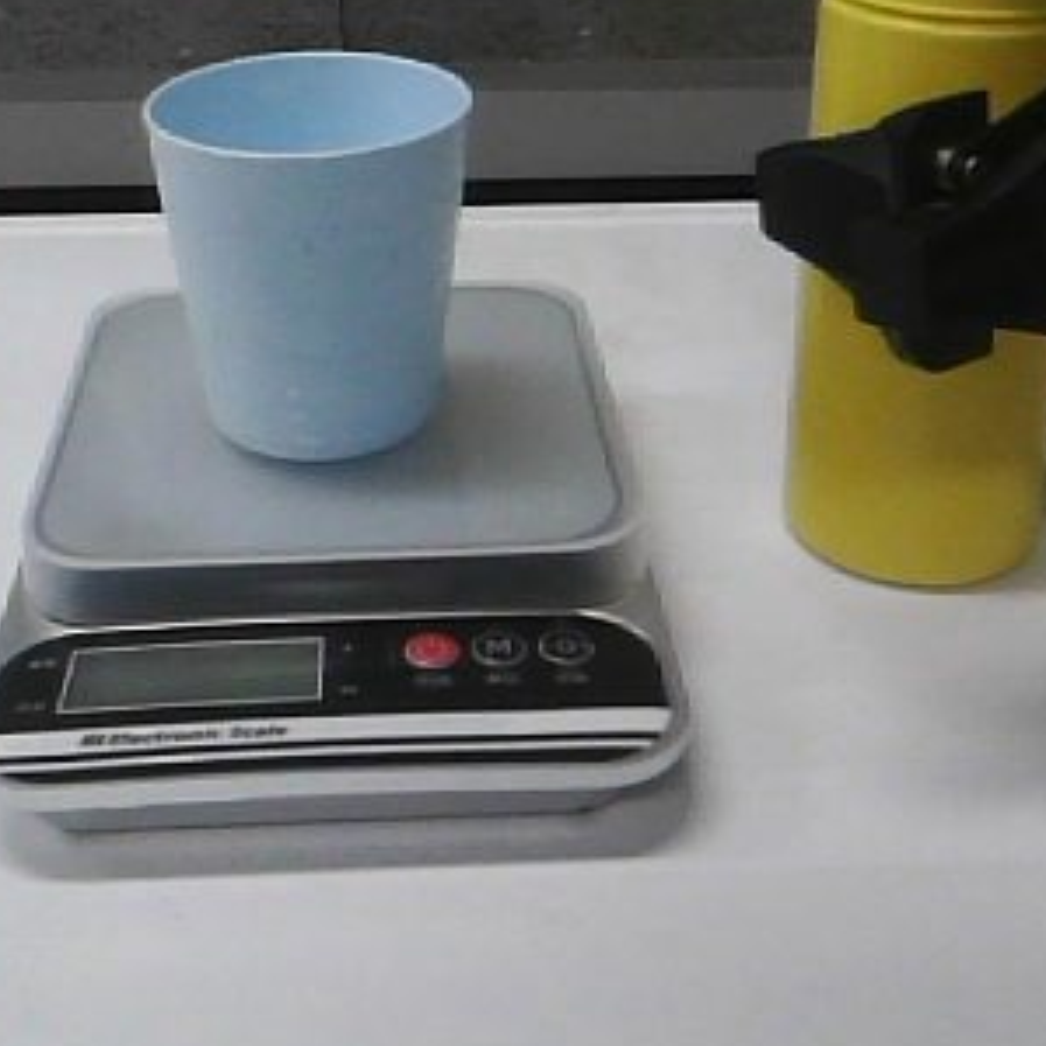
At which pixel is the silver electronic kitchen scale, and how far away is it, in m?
(197, 624), 0.376 m
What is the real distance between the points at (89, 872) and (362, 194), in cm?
14.9
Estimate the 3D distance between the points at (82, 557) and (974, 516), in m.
0.21
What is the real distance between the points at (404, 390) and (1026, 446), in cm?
14.9
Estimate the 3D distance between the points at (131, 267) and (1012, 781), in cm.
36.8
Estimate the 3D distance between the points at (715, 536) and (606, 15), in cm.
25.4
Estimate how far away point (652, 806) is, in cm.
35.2
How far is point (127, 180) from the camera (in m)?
0.67
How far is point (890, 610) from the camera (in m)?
0.41
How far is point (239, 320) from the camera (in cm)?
39.1
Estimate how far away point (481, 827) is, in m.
0.35
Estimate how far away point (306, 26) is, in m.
0.63
